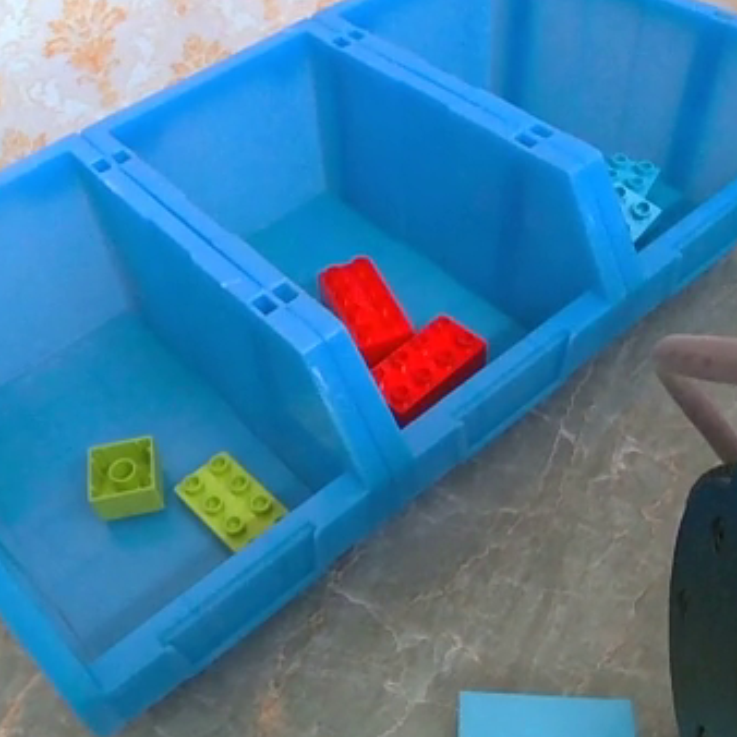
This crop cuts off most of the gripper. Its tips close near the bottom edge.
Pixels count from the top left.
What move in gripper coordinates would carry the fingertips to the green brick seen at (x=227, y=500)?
2.3 inches left; 5.7 inches down; 10.9 inches forward
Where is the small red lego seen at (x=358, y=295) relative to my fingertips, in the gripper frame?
0.1 inches right; 3.1 inches down; 15.1 inches forward
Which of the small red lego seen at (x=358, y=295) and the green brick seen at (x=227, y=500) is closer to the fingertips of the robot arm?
the green brick
